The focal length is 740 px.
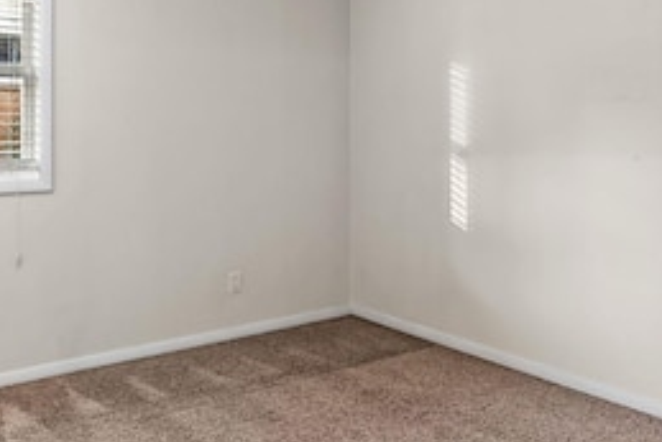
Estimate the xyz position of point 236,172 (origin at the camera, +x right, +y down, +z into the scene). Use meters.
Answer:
(-0.56, -0.30, 4.45)

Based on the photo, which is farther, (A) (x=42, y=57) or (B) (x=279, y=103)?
(B) (x=279, y=103)

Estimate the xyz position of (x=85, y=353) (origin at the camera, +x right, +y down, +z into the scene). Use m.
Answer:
(-1.29, 0.69, 3.97)

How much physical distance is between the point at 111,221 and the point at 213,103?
0.90 meters

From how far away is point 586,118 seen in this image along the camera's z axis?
3.48 m

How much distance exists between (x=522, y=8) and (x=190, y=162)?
1999mm

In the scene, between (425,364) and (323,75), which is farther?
(323,75)

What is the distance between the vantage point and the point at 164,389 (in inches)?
145

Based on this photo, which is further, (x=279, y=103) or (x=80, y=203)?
(x=279, y=103)

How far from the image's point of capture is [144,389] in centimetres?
368

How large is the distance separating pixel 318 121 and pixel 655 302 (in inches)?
92.7

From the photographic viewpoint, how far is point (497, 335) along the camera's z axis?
13.2ft

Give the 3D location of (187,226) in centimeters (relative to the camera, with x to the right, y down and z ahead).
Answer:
(-82, 2, 428)

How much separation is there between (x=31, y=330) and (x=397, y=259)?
213 cm

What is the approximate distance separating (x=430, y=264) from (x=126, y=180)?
1.81m

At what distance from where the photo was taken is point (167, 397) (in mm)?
3573

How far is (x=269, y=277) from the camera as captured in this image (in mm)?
4649

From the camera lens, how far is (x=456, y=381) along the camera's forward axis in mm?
3762

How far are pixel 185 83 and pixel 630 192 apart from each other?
7.94ft

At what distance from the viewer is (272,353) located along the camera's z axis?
13.8ft

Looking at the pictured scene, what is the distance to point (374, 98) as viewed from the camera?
471 centimetres
